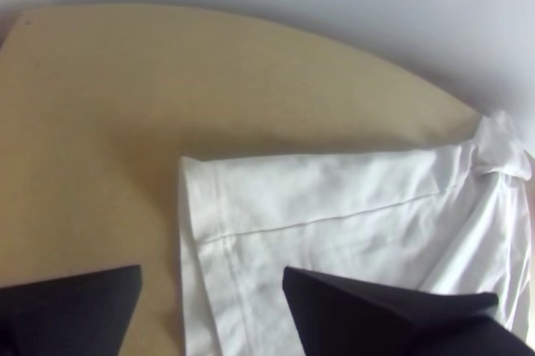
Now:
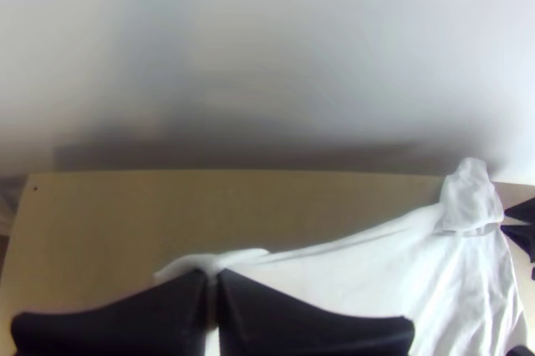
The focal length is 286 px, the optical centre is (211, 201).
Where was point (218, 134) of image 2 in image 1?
[250, 0]
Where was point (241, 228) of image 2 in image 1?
[280, 80]
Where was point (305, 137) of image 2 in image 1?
[344, 27]
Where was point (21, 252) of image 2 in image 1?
out of view
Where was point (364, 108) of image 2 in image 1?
[412, 18]
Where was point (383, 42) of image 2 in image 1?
out of view
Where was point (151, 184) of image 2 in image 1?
[173, 19]
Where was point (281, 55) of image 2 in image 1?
out of view
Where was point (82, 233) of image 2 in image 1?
[76, 64]
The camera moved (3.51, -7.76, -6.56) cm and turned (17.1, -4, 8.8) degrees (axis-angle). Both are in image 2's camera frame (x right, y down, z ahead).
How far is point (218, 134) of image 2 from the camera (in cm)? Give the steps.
Same point in image 1: (250, 0)
Lens distortion: too large to triangulate
Estimated depth ≈ 48.1 cm
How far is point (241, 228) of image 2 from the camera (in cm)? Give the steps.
Same point in image 1: (280, 80)
Lens distortion: too large to triangulate
Estimated depth ≈ 33.0 cm
